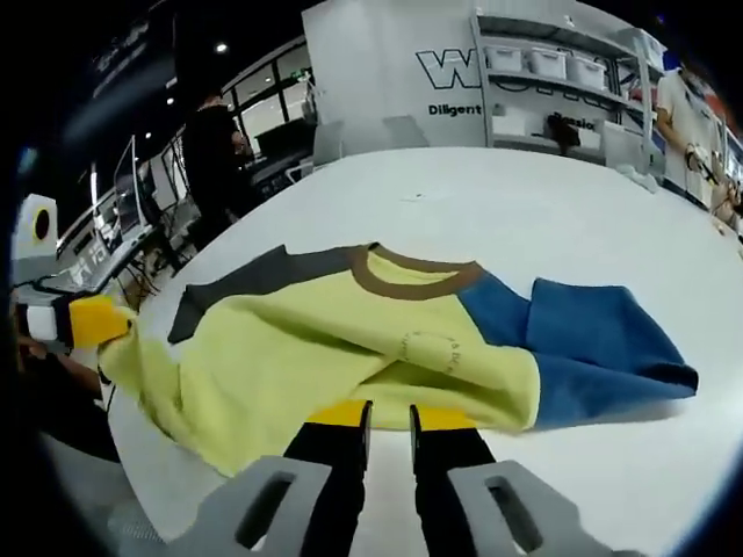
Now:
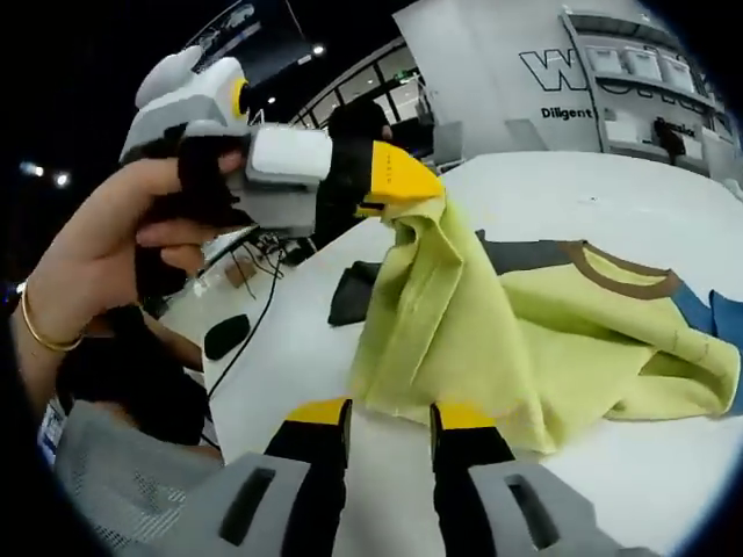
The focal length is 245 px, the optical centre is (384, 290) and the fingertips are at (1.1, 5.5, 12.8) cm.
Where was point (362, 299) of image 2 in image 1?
[191, 320]
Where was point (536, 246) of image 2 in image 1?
[325, 255]
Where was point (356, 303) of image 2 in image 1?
[187, 323]
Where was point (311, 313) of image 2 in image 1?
[160, 334]
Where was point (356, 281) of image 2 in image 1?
[187, 303]
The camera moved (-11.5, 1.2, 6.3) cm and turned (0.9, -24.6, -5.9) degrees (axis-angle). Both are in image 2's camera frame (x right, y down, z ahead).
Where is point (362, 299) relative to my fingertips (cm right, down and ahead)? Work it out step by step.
In image 1: (191, 320)
Lens distortion: too large to triangulate
Depth ≈ 27.8 cm
Right of the camera = (x − centre x) × depth / focal length = (362 − 384) × 27.8 / 245 = -2.5 cm
Down from the camera = (y − centre y) × depth / focal length = (299 − 290) × 27.8 / 245 = 1.0 cm
Offset = (right, down, depth) − fingertips = (-2.5, 1.0, 27.8) − (1.1, 5.5, 12.8) = (-3.6, -4.5, 15.0) cm
Between the fingers? no
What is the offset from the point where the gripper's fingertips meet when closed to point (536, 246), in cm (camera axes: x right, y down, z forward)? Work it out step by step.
In image 1: (325, 255)
Lens distortion: too large to triangulate
Depth ≈ 24.5 cm
Right of the camera ≈ 17.9 cm
Down from the camera ≈ -5.2 cm
Offset = (right, down, depth) − fingertips = (17.9, -5.2, 24.5) − (1.1, 5.5, 12.8) = (16.8, -10.7, 11.7) cm
Between the fingers? no
